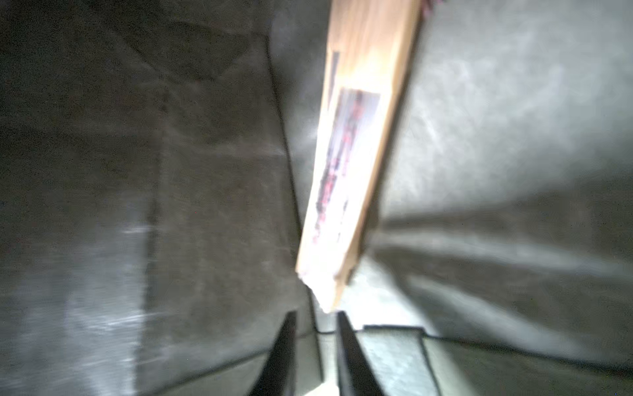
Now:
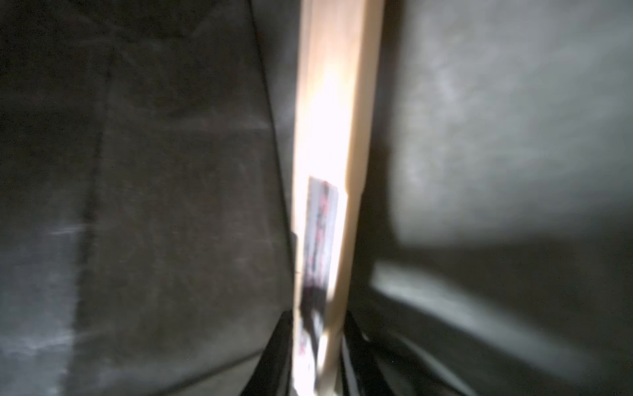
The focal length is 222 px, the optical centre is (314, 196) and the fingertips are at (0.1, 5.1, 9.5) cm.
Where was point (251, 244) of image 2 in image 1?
[273, 250]
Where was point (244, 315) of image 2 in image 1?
[270, 310]
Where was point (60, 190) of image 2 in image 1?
[130, 198]
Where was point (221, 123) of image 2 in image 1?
[246, 150]
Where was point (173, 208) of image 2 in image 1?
[211, 218]
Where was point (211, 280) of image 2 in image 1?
[243, 279]
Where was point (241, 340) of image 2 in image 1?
[269, 331]
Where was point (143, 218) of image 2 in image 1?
[189, 224]
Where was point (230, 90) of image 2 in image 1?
[253, 123]
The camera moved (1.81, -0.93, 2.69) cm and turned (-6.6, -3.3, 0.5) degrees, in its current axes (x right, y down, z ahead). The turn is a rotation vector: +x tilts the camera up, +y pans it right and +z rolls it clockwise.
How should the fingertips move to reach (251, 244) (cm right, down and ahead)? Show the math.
In image 1: (273, 250)
Lens distortion: small
Without the rotation = (273, 250) rotated by (6.6, 3.3, -0.5) degrees = (287, 223)
Disparity in x = 287 - 251 = 36 px
Pixels from centre = 287 - 314 = -27 px
Depth = (focal length · move right - pixels from centre · move ahead) / disparity = (222 · 1.81 - (-27) · 2.69) / 36 = (401.82 - (-72.63)) / 36 = 474.45 / 36 = 13.2 cm
Right of the camera ≈ -3.7 cm
Down from the camera ≈ 2.6 cm
From the fingertips = (right, down, depth) - fingertips = (-3.7, 2.6, 13.2) - (0.1, 5.1, 9.5) = (-3.8, -2.5, 3.7) cm
Would closing now pinch that exact spot? no
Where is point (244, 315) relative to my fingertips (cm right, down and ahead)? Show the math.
In image 1: (270, 310)
Lens distortion: small
Without the rotation = (270, 310) rotated by (6.6, 3.3, -0.5) degrees = (286, 279)
Disparity in x = 286 - 244 = 42 px
Pixels from centre = 286 - 314 = -28 px
Depth = (focal length · move right - pixels from centre · move ahead) / disparity = (222 · 1.81 - (-28) · 2.69) / 42 = (401.82 - (-75.32)) / 42 = 477.14 / 42 = 11.4 cm
Right of the camera ≈ -3.6 cm
Down from the camera ≈ 5.7 cm
From the fingertips = (right, down, depth) - fingertips = (-3.6, 5.7, 11.4) - (0.1, 5.1, 9.5) = (-3.7, 0.6, 1.9) cm
Would closing now pinch that exact spot? maybe
